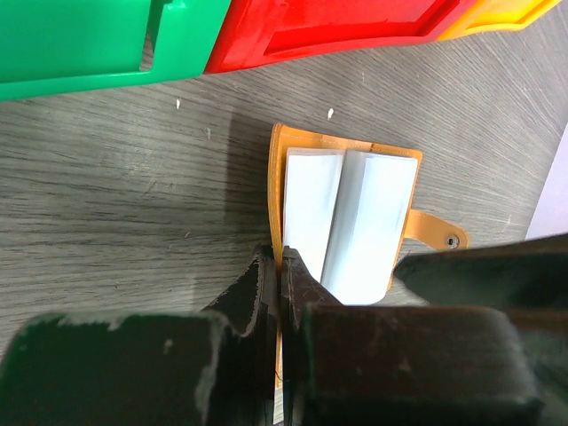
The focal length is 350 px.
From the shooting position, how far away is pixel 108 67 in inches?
2.93

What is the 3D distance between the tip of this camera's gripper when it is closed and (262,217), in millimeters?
23

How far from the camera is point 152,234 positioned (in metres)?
0.129

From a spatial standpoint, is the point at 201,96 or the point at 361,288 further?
the point at 361,288

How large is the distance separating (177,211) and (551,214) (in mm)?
607

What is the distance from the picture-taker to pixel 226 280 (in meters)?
0.159

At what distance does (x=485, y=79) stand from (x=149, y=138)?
10.97 inches

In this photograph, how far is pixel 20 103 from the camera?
0.093 m

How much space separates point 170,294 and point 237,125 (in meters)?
0.073

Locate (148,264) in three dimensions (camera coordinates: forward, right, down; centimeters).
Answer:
(13.1, -5.1, 1.9)

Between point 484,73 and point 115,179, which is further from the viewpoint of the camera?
point 484,73

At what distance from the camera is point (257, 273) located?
10.9cm

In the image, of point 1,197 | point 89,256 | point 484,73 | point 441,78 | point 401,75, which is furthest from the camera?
point 484,73

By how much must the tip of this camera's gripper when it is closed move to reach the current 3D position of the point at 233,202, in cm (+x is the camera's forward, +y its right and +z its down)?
(0.0, -1.9, -2.3)

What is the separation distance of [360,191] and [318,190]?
0.029 m

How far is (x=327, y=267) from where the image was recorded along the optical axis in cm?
19.7

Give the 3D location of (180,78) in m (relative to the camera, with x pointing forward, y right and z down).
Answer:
(0.088, -0.027, -0.035)

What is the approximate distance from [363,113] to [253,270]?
11.9cm

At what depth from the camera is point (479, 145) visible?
1.022ft

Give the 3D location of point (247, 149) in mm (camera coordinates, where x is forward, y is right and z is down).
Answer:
(146, -16, -27)

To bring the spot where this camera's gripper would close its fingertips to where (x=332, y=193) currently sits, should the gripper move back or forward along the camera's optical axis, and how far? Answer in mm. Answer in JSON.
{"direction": "forward", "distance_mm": 24}

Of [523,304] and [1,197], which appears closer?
[1,197]

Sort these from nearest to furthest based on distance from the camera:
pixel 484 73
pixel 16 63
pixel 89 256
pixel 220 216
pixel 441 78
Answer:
pixel 16 63, pixel 89 256, pixel 220 216, pixel 441 78, pixel 484 73

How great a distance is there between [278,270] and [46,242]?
7.6 centimetres

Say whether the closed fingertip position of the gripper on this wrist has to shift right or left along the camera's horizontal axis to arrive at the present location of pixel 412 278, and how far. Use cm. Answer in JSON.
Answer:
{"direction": "right", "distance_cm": 5.5}

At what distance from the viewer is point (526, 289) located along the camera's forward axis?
128 millimetres

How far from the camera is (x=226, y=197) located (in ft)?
0.480
